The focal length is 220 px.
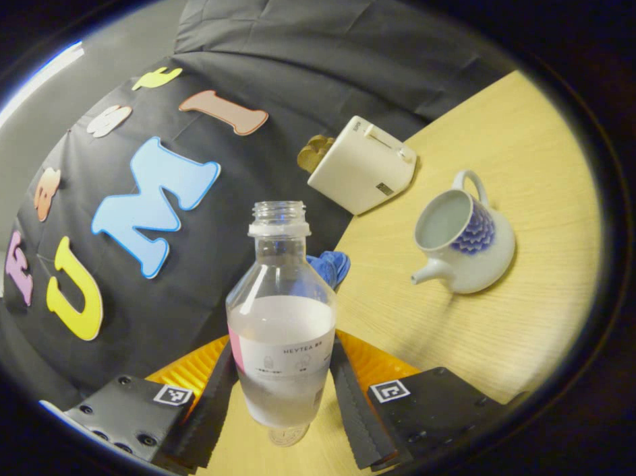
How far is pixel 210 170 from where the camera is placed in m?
0.485

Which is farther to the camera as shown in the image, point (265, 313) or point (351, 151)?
point (351, 151)

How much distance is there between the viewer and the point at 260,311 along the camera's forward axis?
9.1cm

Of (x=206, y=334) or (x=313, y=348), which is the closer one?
(x=313, y=348)

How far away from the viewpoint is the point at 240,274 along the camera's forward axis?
482mm

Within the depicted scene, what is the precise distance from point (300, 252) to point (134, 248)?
0.538 m

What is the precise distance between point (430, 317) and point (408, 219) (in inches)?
8.39

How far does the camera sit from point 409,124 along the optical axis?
56.7cm

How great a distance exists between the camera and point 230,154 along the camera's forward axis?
51.1 centimetres

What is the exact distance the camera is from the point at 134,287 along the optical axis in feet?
1.282

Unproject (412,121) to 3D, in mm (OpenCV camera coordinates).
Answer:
(327, -419, 553)

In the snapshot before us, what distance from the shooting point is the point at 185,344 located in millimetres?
416

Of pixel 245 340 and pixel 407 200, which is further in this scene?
pixel 407 200

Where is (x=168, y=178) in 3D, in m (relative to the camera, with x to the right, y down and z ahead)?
(-0.384, -0.185, 0.448)

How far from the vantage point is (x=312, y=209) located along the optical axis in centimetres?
56.2

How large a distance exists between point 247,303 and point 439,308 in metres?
0.191

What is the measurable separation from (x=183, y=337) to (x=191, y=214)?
0.369 m
